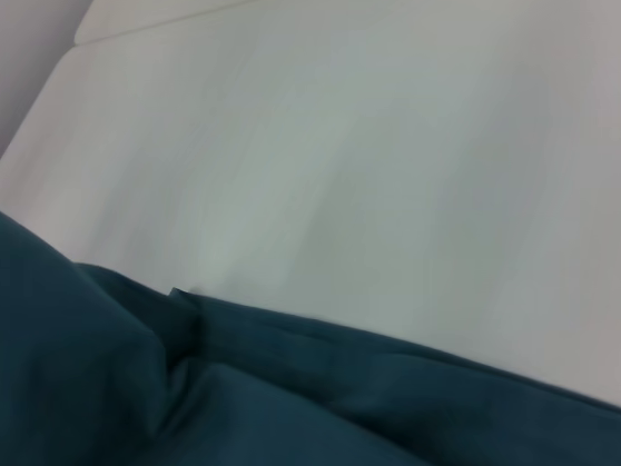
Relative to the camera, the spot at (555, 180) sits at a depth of 30.4 cm.
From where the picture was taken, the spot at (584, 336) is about 26.1 cm away.
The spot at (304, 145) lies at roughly 43.5 cm from the camera.
